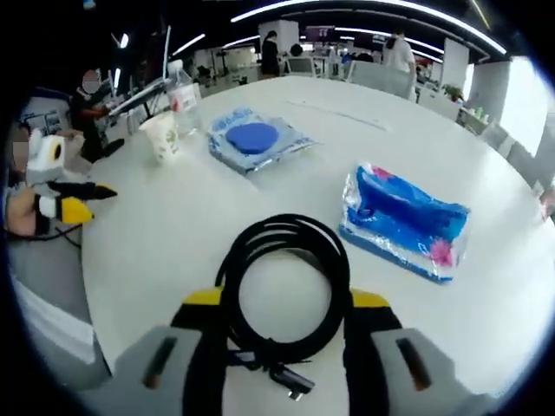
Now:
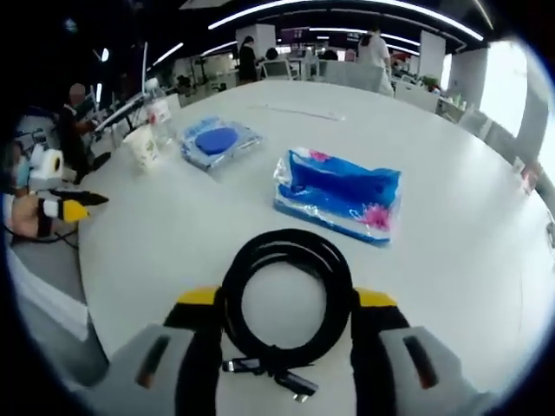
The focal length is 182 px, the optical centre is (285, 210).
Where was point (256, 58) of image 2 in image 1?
[279, 53]
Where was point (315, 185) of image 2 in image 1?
[385, 211]
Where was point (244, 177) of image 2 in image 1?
[296, 189]
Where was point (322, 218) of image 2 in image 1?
[394, 254]
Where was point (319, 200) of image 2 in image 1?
[390, 231]
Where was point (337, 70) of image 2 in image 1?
[369, 72]
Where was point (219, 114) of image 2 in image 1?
[252, 107]
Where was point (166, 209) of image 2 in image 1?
[192, 220]
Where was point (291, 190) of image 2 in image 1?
[358, 214]
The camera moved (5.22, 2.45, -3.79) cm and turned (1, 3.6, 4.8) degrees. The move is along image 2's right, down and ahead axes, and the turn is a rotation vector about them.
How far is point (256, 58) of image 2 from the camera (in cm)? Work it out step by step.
Same point in image 1: (279, 53)
Lens distortion: too large to triangulate
Estimated depth: about 247.7 cm
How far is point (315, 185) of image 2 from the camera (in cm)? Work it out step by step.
Same point in image 1: (385, 211)
Lens distortion: too large to triangulate
Estimated depth: about 20.0 cm
